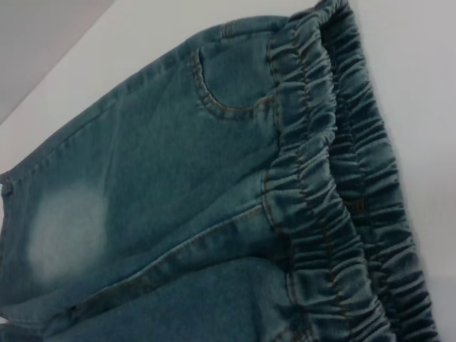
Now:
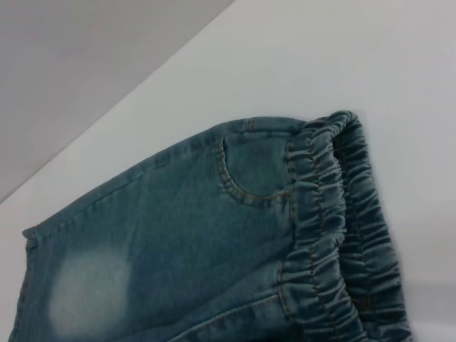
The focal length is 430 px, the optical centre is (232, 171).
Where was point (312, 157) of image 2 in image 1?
[297, 51]
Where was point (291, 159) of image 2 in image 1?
[274, 59]
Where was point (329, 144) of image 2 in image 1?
[316, 31]
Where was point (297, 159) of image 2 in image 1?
[280, 57]
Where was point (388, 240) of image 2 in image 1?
[384, 135]
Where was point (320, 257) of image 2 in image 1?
[308, 159]
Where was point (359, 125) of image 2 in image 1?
[350, 12]
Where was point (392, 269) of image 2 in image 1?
[389, 166]
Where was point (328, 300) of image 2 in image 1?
[316, 204]
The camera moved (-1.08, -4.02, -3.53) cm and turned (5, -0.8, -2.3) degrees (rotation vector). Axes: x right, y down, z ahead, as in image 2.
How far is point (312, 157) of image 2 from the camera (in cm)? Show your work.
In image 1: (297, 51)
Lens distortion: small
Without the rotation = (297, 51) rotated by (-5, 0.8, 2.3) degrees = (306, 93)
Parallax in y = 93 − 157 = -64 px
Pixels from centre = 93 − 171 = -78 px
Depth = (focal length × move down − pixels from centre × move ahead) ÷ parallax = (430 × (-4.02) − (-78) × (-3.53)) ÷ (-64) = (-1728.6 − 275.34) ÷ (-64) = -2003.94 ÷ (-64) = 31.3 cm
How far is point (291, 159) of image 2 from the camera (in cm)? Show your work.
In image 1: (274, 59)
Lens distortion: small
Without the rotation = (274, 59) rotated by (-5, 0.8, 2.3) degrees = (283, 100)
Parallax in y = 100 − 159 = -59 px
Pixels from centre = 100 − 171 = -71 px
Depth = (focal length × move down − pixels from centre × move ahead) ÷ parallax = (430 × (-4.02) − (-71) × (-3.53)) ÷ (-59) = (-1728.6 − 250.63) ÷ (-59) = -1979.23 ÷ (-59) = 33.5 cm
